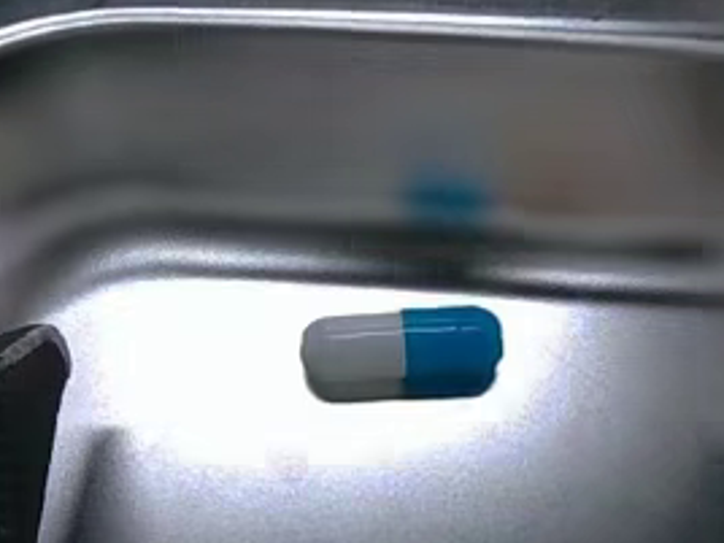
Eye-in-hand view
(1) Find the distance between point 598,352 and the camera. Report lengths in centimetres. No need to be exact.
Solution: 12 cm
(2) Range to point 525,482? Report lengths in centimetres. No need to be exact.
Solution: 11 cm
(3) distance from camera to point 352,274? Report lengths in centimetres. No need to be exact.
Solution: 12 cm
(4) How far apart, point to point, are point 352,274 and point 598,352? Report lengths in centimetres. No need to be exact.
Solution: 3 cm
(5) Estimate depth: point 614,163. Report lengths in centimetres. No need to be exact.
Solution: 11 cm
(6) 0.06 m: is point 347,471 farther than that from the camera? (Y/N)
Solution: Y
